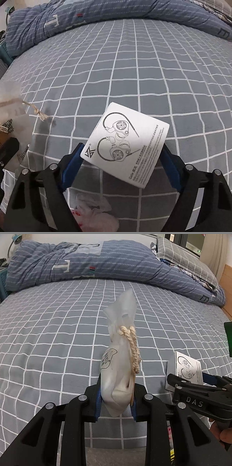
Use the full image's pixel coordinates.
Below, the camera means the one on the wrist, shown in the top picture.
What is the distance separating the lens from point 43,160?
5.85 inches

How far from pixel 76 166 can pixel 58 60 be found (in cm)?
34.6

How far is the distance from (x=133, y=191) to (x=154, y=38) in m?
0.417

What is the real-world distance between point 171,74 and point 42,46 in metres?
0.694

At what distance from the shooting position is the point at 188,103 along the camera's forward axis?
157mm

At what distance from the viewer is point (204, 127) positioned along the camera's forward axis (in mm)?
133

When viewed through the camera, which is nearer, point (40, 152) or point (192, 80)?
point (40, 152)

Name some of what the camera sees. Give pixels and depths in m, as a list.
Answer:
- white earphone box [127, 141]: 0.106 m

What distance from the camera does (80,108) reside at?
184mm

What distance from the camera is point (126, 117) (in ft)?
0.387

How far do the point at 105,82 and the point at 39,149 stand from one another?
0.180m

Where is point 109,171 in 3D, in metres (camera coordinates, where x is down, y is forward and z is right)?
(0.052, 0.095, -0.007)

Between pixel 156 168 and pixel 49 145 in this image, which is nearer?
pixel 156 168

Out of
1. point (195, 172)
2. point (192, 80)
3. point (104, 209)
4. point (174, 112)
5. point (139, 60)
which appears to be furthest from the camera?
point (139, 60)

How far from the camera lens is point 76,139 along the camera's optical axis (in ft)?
0.522

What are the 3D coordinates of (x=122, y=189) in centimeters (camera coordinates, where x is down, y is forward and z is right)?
(9.5, 11.9, 0.7)

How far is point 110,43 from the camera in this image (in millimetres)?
293

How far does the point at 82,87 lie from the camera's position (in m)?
0.209
